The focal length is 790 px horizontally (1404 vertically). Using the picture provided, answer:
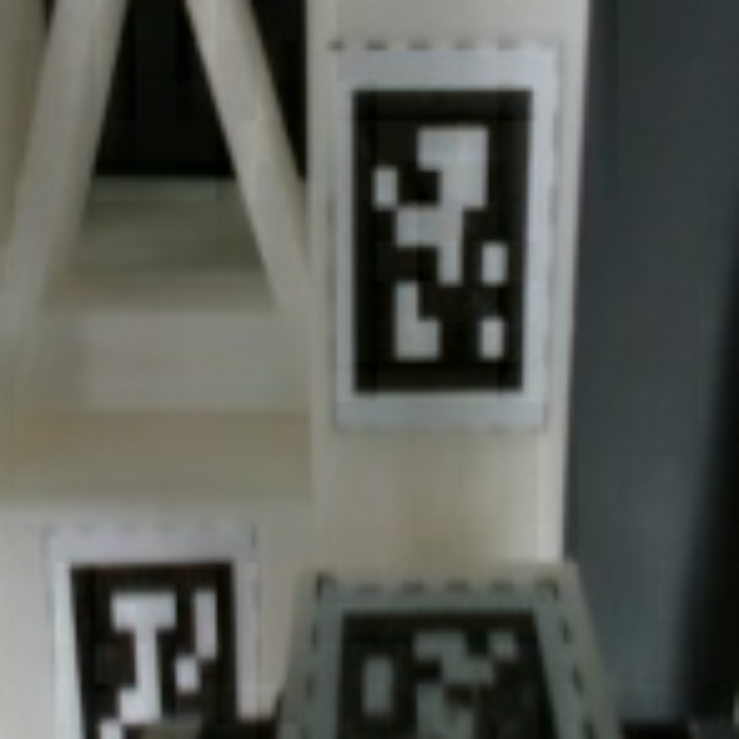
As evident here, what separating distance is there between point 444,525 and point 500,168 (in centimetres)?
2.7

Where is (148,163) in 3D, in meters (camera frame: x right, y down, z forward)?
(-0.052, -0.027, 0.187)

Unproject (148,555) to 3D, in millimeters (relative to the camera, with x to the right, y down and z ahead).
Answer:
(-28, 13, 103)

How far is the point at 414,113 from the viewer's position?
92 millimetres

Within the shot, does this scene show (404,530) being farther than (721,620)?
No

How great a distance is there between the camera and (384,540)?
0.334 ft

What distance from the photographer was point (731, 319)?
7.63 inches

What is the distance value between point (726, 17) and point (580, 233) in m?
0.04

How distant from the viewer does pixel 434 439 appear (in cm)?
9.9

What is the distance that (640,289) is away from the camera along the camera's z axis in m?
0.19

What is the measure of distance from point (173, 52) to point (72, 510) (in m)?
0.10

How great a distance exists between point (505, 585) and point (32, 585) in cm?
6.2

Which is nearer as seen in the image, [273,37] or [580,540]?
[273,37]

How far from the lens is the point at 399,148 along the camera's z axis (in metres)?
0.09

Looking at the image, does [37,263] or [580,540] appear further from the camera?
[580,540]

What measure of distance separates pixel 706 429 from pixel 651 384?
1.6 centimetres

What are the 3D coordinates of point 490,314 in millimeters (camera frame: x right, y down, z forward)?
(15, -4, 96)

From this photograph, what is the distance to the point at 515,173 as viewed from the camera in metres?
0.09

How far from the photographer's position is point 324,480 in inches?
3.95

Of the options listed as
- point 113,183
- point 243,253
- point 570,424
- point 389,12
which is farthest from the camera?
point 570,424

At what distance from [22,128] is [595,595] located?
154mm

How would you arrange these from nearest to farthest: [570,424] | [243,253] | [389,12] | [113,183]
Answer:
1. [389,12]
2. [243,253]
3. [113,183]
4. [570,424]

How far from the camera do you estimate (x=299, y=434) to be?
0.347 ft
